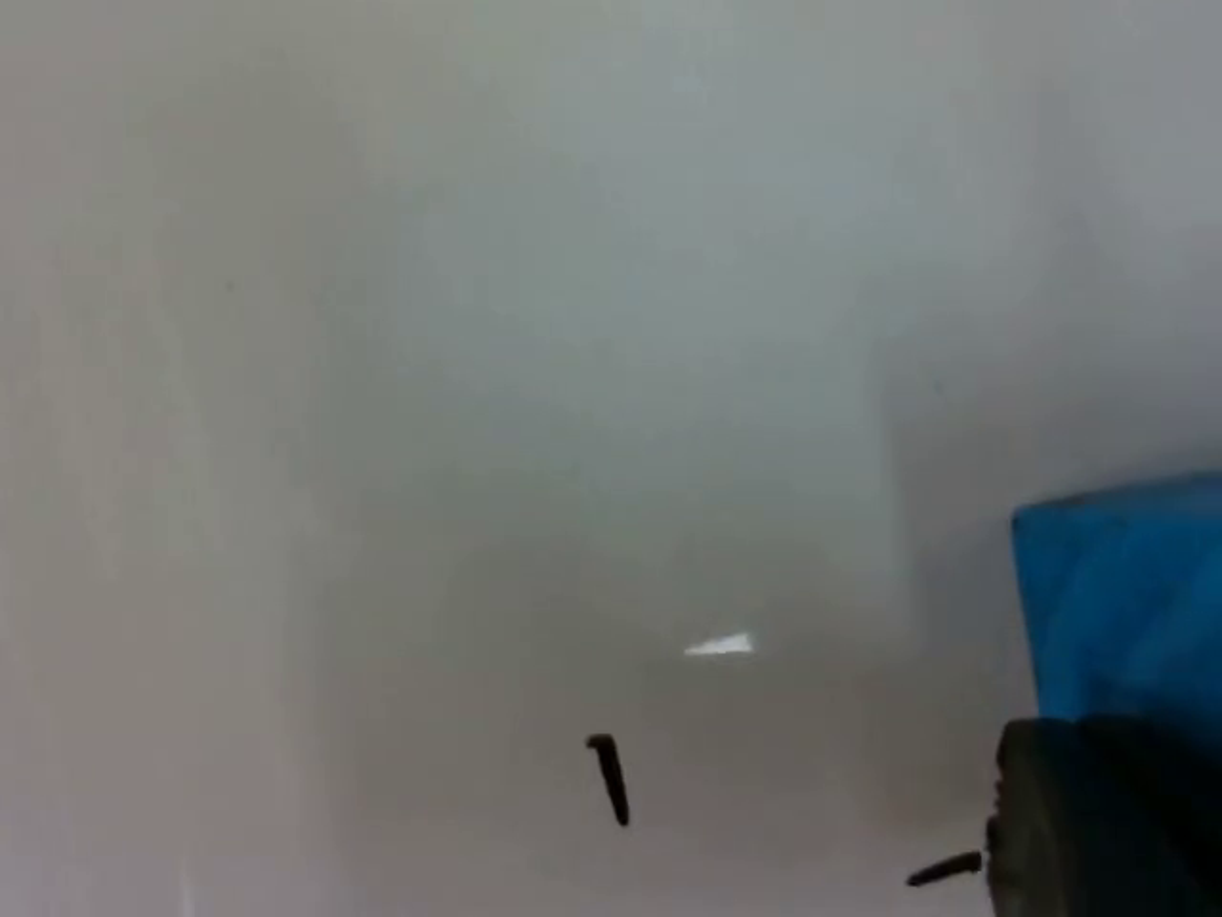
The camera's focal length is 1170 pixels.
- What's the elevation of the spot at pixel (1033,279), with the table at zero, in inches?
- Its height is 0.0 inches.
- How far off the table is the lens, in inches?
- The camera is at 5.1 inches.
